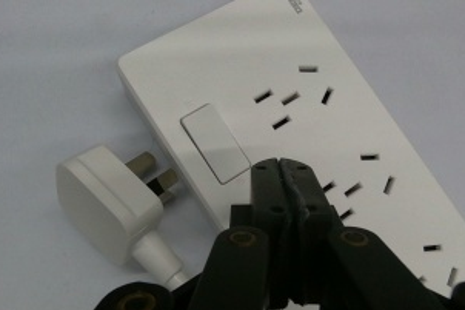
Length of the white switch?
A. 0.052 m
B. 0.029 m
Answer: B
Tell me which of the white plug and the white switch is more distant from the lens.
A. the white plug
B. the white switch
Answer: B
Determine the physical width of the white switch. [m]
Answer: 0.014 m.
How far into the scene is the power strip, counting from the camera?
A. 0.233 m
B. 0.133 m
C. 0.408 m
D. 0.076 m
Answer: B
